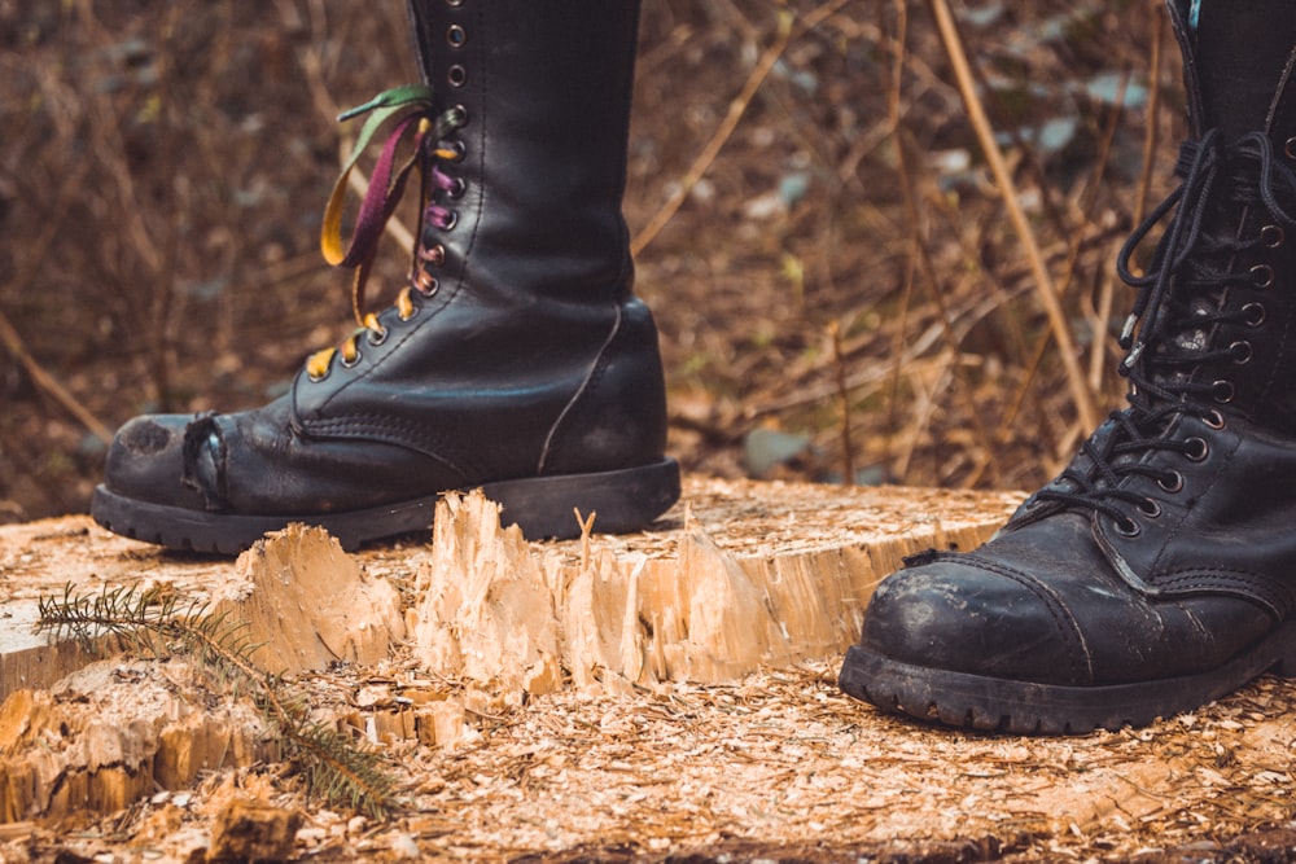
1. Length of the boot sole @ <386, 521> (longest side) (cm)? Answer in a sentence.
End to end, the boot sole @ <386, 521> spans about 29.9 centimetres.
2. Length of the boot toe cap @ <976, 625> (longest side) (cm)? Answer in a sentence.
End to end, the boot toe cap @ <976, 625> spans about 9.2 centimetres.
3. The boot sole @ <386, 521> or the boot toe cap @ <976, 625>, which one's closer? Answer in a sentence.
When the boot toe cap @ <976, 625> and the boot sole @ <386, 521> are compared by distance to the camera, the closer is the boot toe cap.
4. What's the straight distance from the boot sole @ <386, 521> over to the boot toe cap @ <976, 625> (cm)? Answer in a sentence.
A string stretched from the boot sole @ <386, 521> to the boot toe cap @ <976, 625> would measure 33.0 centimetres.
